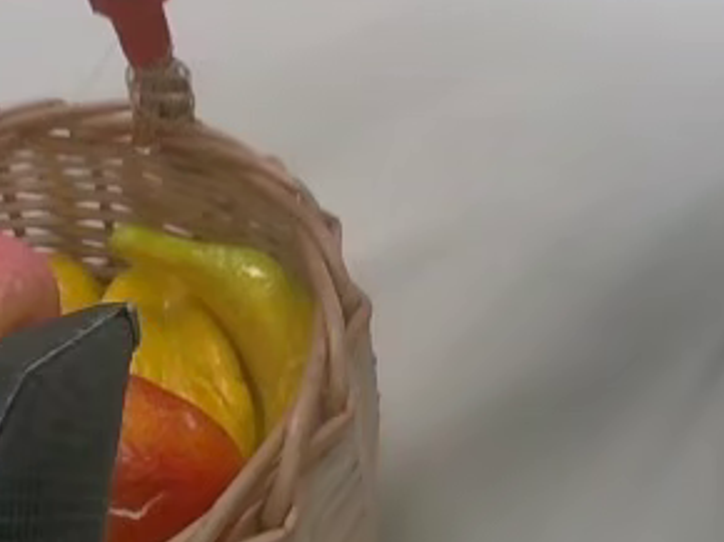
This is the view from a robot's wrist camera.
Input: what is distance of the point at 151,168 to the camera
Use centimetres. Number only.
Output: 33.3
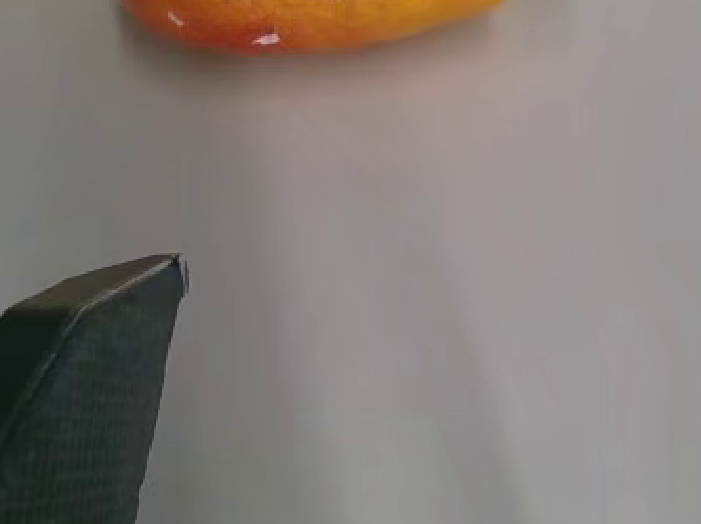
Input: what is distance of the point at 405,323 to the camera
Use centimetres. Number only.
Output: 22.1
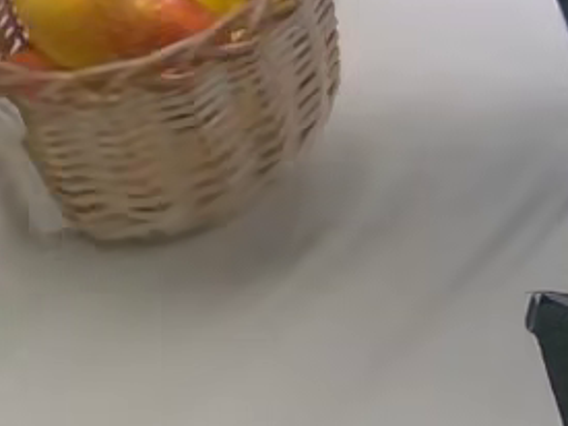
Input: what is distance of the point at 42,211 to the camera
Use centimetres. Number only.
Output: 39.3
